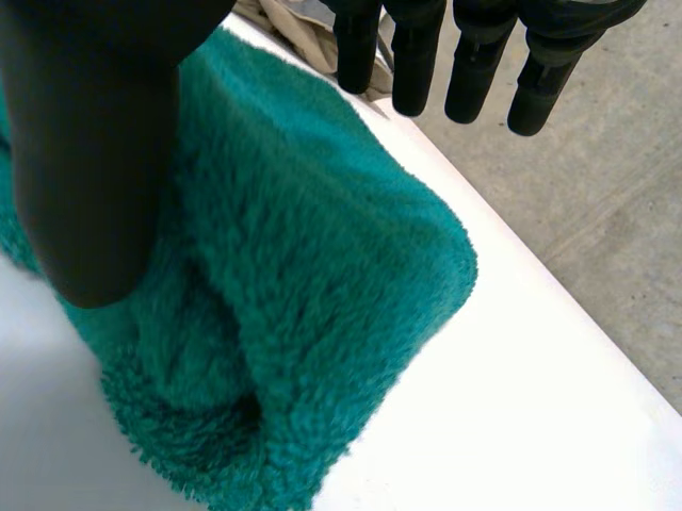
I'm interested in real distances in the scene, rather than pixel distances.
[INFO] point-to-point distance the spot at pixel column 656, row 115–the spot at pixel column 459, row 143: 27.5 cm
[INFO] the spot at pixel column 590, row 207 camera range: 58.5 cm
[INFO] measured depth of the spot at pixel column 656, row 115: 54.2 cm
